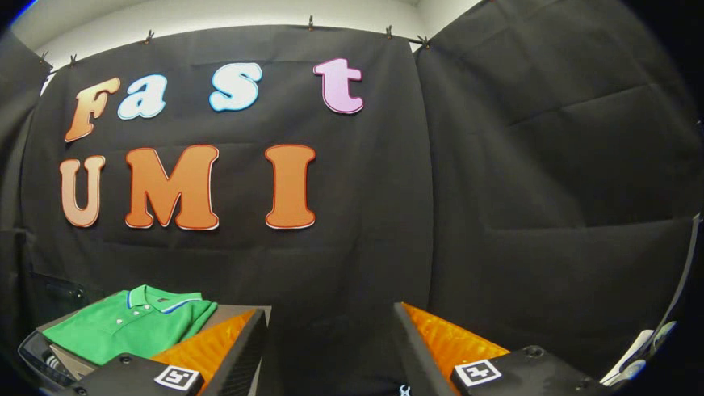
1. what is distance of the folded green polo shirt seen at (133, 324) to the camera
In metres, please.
Roughly 0.301 metres.
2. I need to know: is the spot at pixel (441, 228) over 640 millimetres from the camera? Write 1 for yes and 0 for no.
1
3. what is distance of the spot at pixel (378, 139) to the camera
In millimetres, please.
Roughly 1162 millimetres.
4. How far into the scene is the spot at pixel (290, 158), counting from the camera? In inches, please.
Roughly 40.4 inches.
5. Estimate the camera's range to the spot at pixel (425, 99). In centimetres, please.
Roughly 129.2 centimetres.
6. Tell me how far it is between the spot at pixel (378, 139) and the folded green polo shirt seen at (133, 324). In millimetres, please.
Roughly 1150 millimetres.
